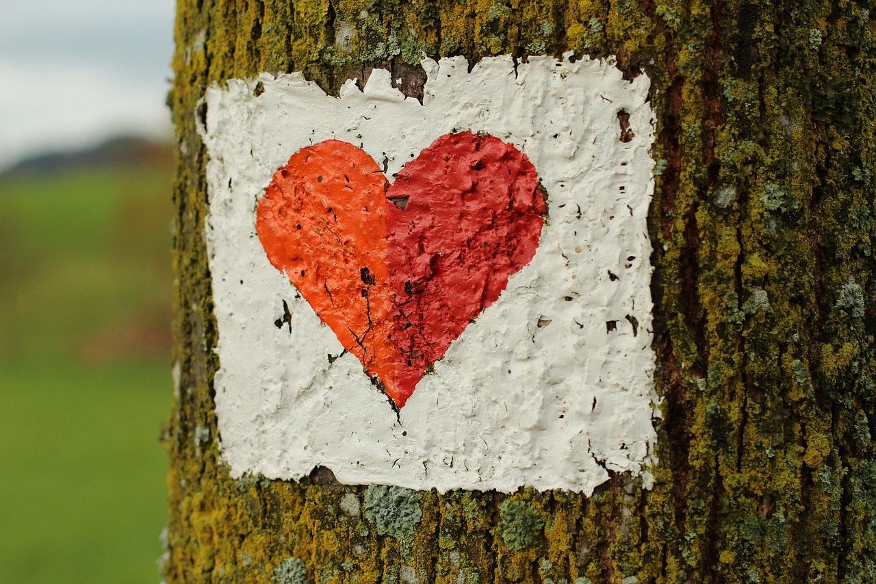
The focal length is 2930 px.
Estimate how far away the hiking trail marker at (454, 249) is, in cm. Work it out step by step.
Edge pixels: (210, 274), (650, 274)
Actual span across the view ≈ 11.1 cm
Apparent span = 650 - 210 = 440 px
Distance = focal length * actual span / apparent span = 2930 * 11.1 / 440 = 73.9 cm
